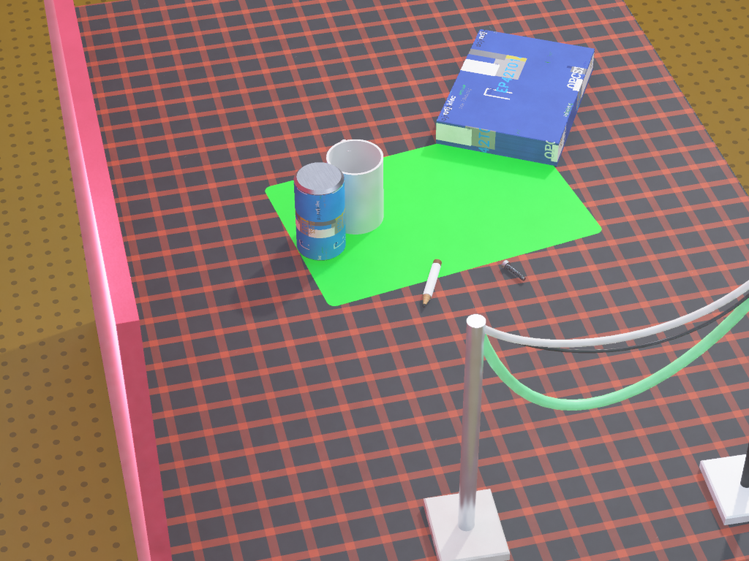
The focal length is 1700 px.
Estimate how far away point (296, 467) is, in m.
2.001
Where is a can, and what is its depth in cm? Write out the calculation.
Location: (320, 211)
Edges: (318, 162), (321, 260)
Apparent span = √((321 - 318)² + (260 - 162)²) = 98 px
True span ≈ 13.2 cm
Distance = focal length × true span / apparent span = 1700 × 13.2 / 98 = 229.0 cm
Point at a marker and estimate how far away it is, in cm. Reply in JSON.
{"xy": [431, 280], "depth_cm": 222.2}
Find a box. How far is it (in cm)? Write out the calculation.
Location: (516, 97)
Edges: (454, 84), (578, 108)
Apparent span = √((578 - 454)² + (108 - 84)²) = 126 px
True span ≈ 18.5 cm
Distance = focal length × true span / apparent span = 1700 × 18.5 / 126 = 249.6 cm
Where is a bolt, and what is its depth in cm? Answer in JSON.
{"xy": [512, 269], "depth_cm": 224.3}
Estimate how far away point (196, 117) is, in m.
2.504
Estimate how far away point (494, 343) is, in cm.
215.2
